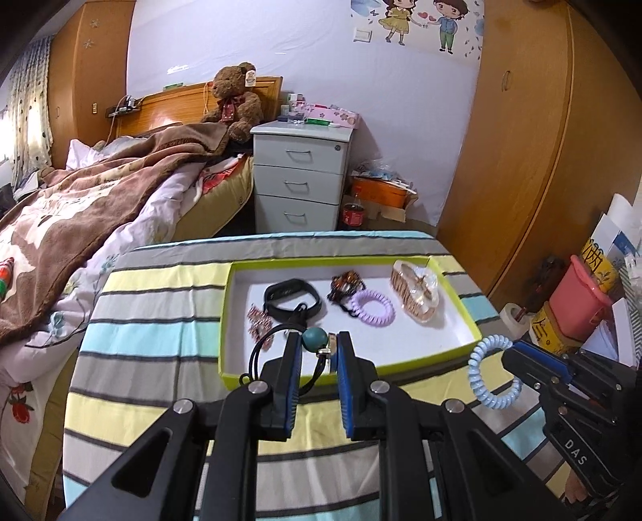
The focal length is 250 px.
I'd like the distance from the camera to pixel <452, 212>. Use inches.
45.8 in

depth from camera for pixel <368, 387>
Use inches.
3.1 in

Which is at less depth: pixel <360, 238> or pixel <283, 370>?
pixel <283, 370>

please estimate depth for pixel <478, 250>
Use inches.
32.7 in

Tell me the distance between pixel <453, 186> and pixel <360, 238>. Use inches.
44.5 in

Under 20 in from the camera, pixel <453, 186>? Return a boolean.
false

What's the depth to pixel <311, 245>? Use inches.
15.0 in

